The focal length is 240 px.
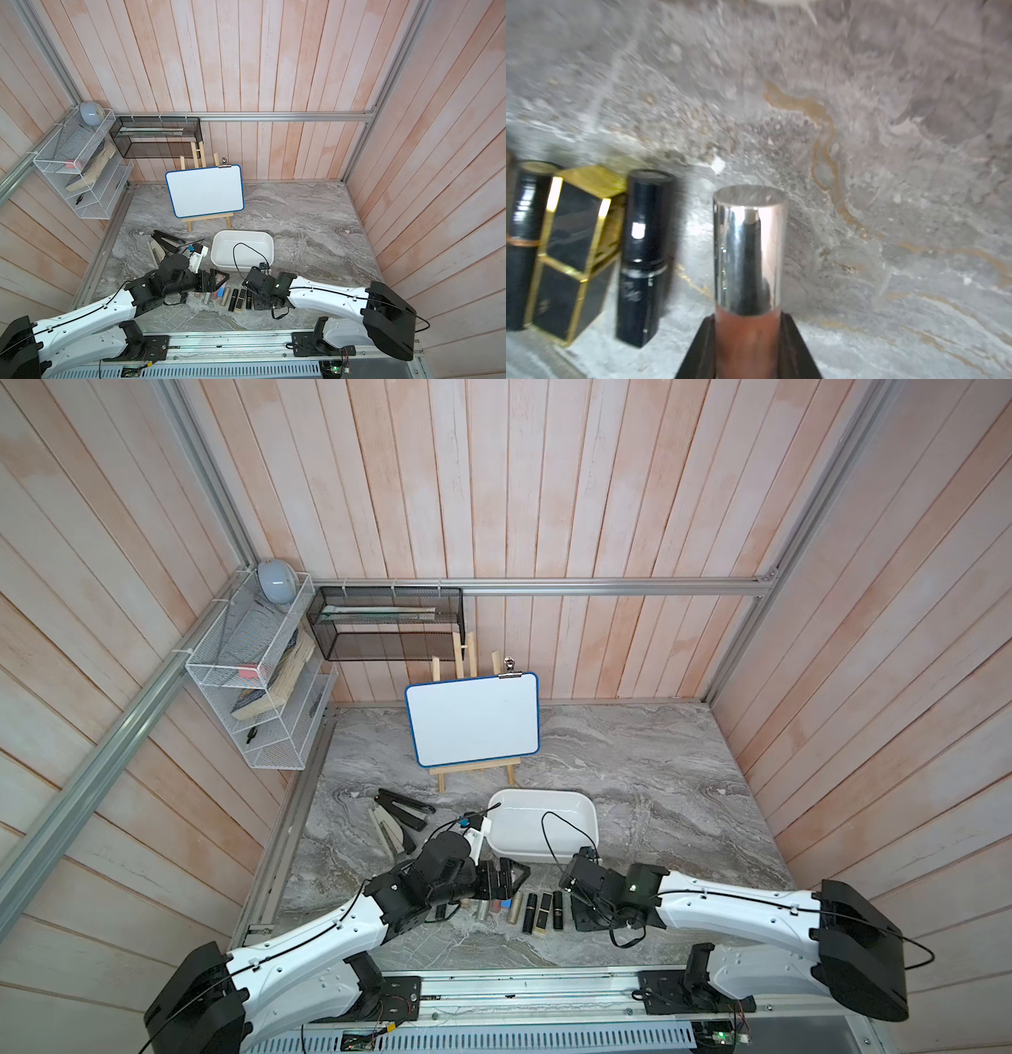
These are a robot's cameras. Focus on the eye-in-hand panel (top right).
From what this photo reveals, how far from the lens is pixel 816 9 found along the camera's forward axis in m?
0.092

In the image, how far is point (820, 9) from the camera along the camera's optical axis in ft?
0.303

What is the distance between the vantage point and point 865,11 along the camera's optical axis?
9.2cm

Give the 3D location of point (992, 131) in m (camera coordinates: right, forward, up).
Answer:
(0.089, 0.097, 0.021)

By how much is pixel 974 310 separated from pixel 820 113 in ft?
0.352

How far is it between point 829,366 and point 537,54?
0.638 ft

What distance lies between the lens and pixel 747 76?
0.323 feet

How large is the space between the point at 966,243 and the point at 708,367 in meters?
0.112

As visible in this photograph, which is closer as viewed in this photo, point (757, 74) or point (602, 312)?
point (757, 74)

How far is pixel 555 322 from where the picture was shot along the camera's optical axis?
10.7cm

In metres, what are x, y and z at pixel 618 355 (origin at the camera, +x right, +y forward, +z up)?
(-0.080, 0.132, -0.088)

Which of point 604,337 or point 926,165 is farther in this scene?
point 604,337

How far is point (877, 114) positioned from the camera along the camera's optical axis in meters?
0.098

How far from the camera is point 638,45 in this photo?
9.9cm

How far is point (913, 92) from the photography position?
0.096m

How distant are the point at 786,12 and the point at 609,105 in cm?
8.3

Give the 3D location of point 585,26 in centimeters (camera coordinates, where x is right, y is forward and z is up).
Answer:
(-7.3, 9.9, 6.4)

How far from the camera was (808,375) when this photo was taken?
64 millimetres

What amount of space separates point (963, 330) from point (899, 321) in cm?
2.8

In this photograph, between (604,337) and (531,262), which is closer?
(531,262)

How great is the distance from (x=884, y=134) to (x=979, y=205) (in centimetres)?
4.8
